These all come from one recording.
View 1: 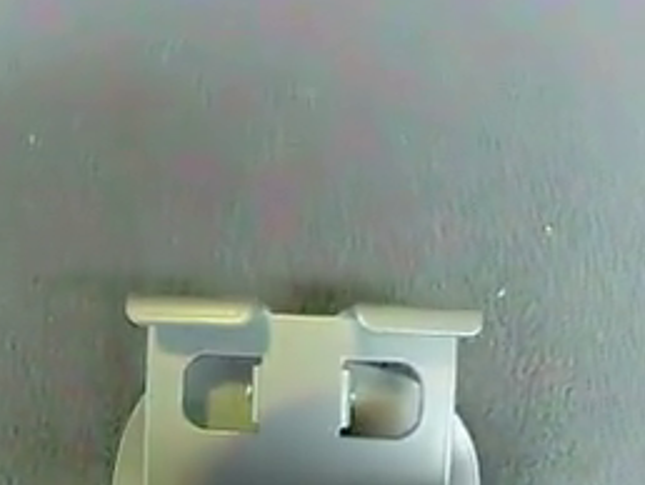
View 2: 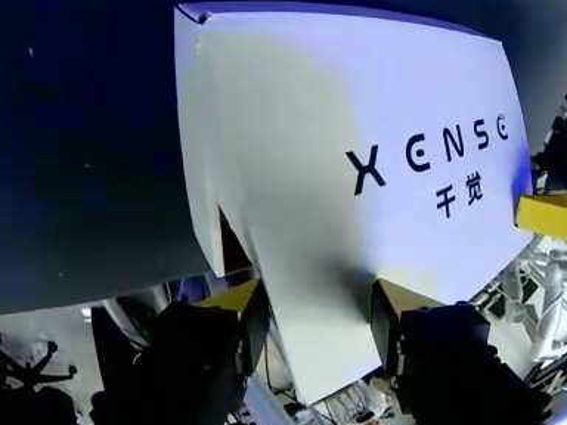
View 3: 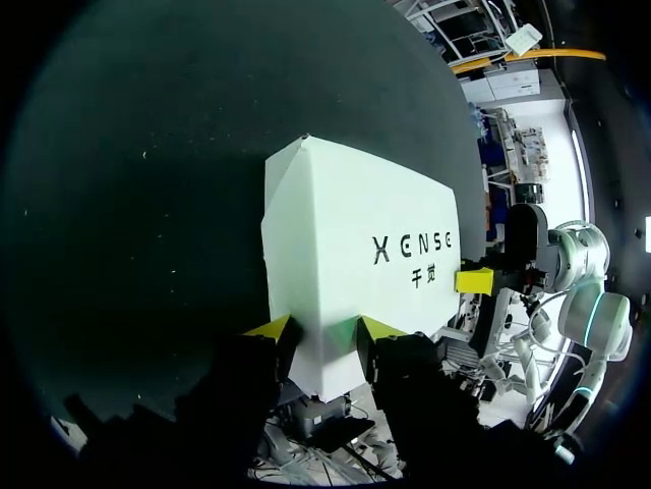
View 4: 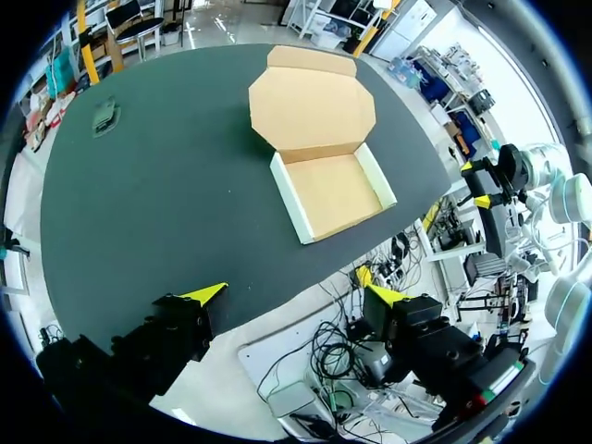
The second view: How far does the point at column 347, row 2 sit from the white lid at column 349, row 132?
3.8 inches
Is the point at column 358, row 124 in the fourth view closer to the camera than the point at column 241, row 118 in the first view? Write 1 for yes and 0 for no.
0
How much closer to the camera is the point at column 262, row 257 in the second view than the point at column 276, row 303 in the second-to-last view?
1.0 inches
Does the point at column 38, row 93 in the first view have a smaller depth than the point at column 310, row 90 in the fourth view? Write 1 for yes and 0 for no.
1
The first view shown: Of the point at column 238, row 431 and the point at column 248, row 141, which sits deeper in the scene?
The point at column 248, row 141
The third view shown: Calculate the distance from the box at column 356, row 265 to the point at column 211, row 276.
3.1 inches
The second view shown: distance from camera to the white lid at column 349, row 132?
3.9 inches
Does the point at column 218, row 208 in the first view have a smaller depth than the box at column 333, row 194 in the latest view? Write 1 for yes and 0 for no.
1
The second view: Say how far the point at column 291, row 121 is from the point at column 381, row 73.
1.7 inches
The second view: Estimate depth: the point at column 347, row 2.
5.4 inches
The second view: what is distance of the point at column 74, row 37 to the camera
3.8 inches
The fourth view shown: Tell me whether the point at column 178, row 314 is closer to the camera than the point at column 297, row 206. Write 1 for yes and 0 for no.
1
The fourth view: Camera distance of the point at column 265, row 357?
30.2 inches
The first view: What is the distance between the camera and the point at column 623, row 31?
5.3 inches
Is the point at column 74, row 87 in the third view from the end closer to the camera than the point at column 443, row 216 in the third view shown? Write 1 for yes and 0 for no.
1
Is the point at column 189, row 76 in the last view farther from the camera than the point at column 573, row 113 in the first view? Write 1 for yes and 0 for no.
1
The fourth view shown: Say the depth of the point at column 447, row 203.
69.7 inches
